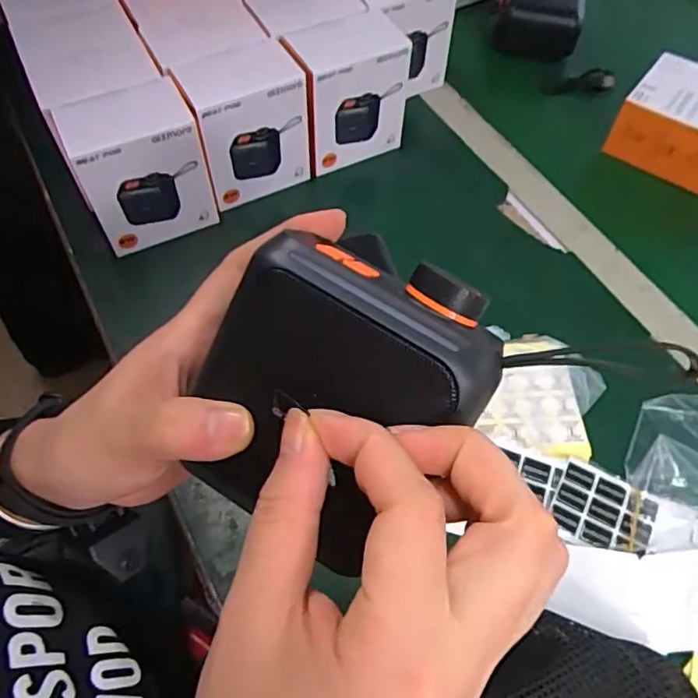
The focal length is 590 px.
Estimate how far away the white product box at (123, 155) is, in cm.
50.0
